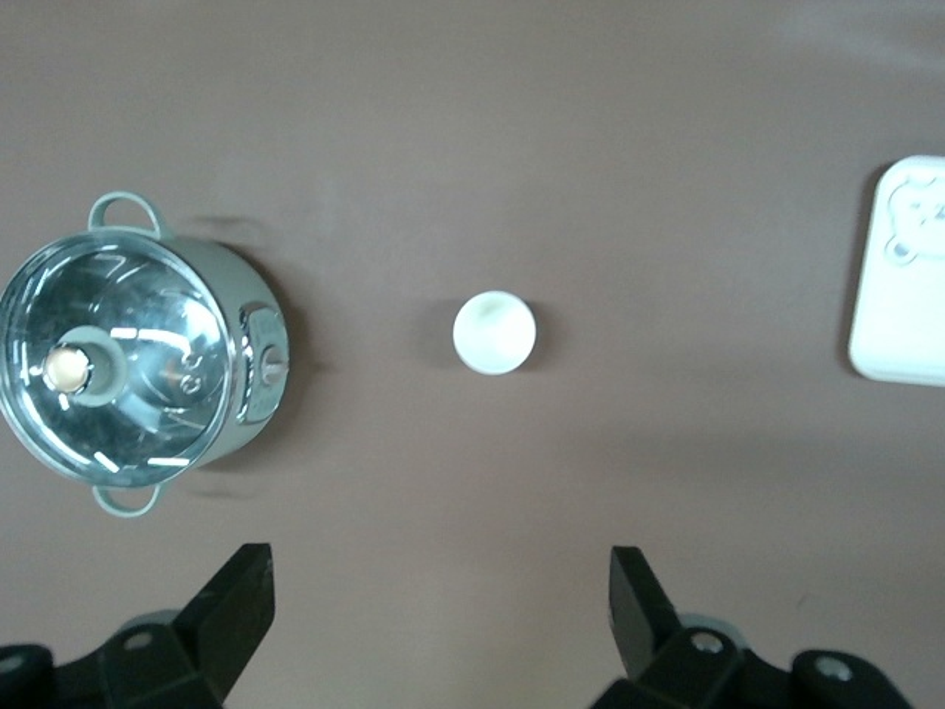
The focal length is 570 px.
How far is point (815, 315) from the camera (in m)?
0.593
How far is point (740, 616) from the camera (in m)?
0.635
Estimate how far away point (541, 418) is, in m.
0.631
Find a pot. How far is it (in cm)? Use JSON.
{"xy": [145, 340], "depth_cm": 58.1}
